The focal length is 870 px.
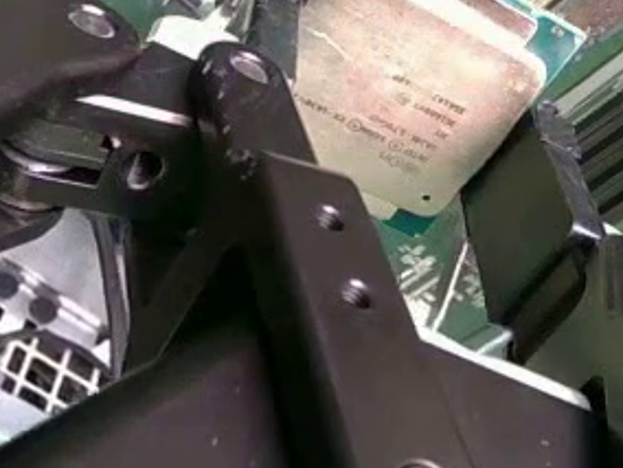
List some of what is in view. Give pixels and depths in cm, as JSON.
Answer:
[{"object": "silver-topped square cpu", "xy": [415, 71], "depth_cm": 14.5}]

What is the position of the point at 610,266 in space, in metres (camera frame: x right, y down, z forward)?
(0.041, 0.004, 0.120)

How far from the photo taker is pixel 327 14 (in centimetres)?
13.9

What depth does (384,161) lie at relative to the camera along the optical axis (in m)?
0.16

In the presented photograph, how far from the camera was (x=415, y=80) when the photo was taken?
0.480 feet

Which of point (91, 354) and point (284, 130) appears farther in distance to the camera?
point (91, 354)

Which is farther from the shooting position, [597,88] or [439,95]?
[597,88]

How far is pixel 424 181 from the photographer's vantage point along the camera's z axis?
160 mm

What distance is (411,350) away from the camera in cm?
7.8

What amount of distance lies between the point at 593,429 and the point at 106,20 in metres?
0.07

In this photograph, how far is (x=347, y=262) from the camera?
0.276ft

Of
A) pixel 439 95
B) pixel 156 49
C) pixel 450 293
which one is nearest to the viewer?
pixel 156 49

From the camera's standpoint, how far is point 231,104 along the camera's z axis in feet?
0.34

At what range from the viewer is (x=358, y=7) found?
5.44 inches

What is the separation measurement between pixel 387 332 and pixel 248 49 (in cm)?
5.5

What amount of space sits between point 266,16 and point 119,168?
4.0 centimetres

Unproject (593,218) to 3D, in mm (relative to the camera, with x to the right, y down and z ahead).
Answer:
(44, -2, 134)

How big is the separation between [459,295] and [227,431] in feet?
0.78
